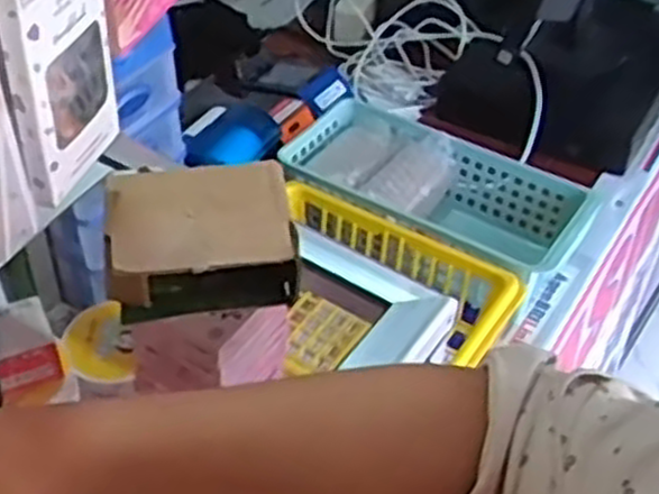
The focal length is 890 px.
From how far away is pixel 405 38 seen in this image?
1.134 metres

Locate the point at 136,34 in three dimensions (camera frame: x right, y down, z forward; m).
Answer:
(-0.145, -0.159, 0.668)

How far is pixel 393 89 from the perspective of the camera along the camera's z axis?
107.1 cm

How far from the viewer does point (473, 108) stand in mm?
1049

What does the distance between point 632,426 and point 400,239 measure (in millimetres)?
455

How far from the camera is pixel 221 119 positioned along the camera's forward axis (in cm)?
89.1

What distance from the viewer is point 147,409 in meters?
0.358

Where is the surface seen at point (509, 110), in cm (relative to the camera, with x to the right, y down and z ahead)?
(21.0, -16.0, 103.8)

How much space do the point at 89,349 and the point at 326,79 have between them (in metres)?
0.481

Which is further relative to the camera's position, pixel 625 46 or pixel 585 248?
pixel 625 46

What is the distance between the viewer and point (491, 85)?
1018 mm

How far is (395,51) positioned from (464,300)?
41.4 centimetres

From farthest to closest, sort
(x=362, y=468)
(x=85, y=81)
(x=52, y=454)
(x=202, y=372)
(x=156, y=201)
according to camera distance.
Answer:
(x=202, y=372) → (x=156, y=201) → (x=85, y=81) → (x=362, y=468) → (x=52, y=454)

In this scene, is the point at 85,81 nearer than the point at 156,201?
Yes

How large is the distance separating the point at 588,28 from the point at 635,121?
136 mm

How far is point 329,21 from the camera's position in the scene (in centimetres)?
115.3

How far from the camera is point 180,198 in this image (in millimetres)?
493

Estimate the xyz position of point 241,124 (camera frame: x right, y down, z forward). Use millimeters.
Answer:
(-88, -124, 899)

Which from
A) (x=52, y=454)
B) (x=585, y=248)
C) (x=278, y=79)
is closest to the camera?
(x=52, y=454)

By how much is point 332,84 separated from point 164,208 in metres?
0.568

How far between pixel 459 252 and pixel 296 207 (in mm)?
171

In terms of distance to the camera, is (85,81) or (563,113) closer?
(85,81)

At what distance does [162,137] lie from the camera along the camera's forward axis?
0.785 metres
